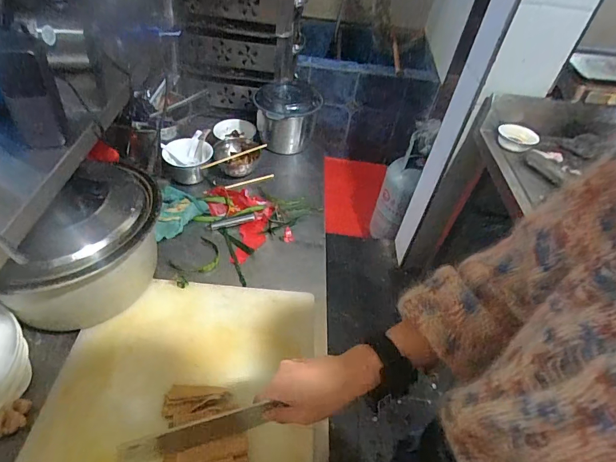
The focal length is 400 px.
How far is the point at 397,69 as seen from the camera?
242.4 centimetres

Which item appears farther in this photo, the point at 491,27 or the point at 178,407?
the point at 491,27

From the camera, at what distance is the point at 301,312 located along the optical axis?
0.727 metres

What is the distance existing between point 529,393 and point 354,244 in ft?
5.177

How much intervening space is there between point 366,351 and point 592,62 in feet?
4.667

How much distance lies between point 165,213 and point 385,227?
1.241 metres

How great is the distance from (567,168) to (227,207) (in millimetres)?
985

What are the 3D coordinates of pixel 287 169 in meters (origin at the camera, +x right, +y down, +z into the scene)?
(-0.056, -0.164, 1.058)

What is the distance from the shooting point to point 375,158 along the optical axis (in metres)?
2.607

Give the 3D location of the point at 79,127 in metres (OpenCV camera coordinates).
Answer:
(-0.348, -0.158, 0.575)

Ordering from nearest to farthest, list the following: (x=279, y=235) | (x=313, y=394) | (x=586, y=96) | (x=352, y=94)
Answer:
(x=313, y=394)
(x=279, y=235)
(x=586, y=96)
(x=352, y=94)

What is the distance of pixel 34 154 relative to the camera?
51.1 cm

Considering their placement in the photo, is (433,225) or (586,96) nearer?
(586,96)

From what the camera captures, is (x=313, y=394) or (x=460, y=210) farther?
(x=460, y=210)

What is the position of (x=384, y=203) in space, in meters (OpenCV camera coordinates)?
(0.349, -0.126, 1.886)

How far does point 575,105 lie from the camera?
1298mm

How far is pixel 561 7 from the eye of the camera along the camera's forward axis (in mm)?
1129

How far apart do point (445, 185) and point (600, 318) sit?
1.271 meters

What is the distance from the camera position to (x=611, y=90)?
1292 millimetres

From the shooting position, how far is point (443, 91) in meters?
2.181

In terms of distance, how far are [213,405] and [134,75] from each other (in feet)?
2.824

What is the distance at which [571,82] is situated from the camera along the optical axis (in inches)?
50.47

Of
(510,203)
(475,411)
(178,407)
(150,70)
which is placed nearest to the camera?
(475,411)
